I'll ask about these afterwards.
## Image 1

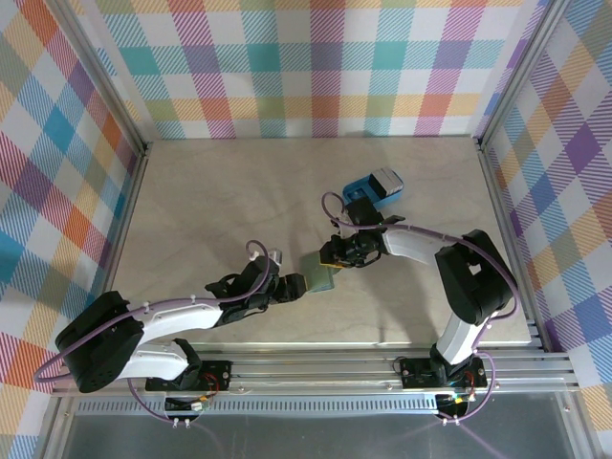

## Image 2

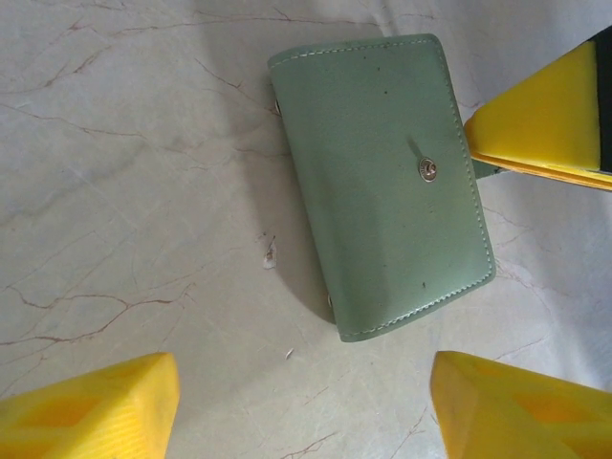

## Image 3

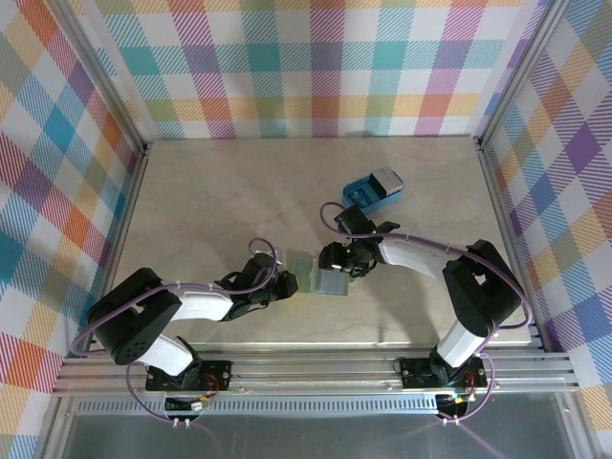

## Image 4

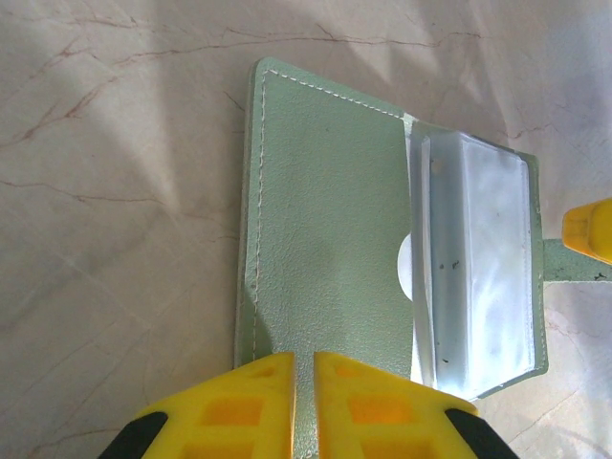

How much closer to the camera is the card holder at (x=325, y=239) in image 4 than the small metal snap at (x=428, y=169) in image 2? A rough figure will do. 3cm
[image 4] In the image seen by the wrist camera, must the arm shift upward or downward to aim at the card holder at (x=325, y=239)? Up
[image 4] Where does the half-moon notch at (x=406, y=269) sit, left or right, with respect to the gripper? Right
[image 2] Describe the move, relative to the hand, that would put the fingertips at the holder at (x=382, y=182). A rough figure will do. Right 3cm, up 3cm, forward 6cm
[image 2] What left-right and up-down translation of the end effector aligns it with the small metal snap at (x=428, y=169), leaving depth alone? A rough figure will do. Right 5cm, up 3cm
